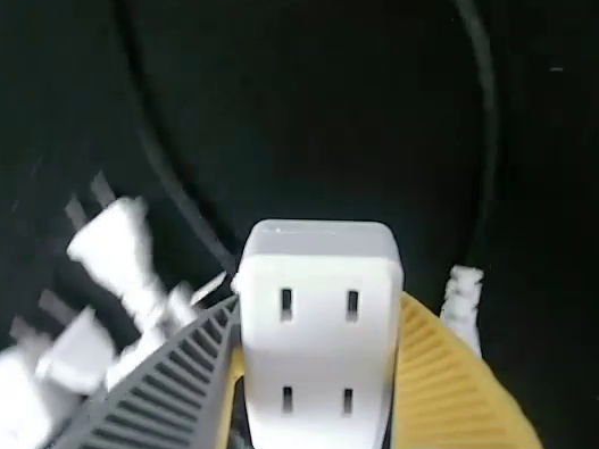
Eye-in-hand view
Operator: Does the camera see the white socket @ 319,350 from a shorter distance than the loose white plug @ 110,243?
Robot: Yes.
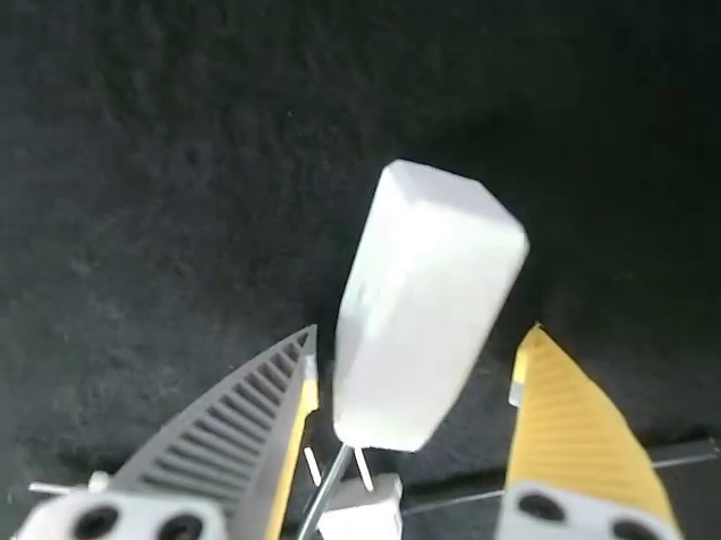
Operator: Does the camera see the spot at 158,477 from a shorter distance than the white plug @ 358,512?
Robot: Yes.
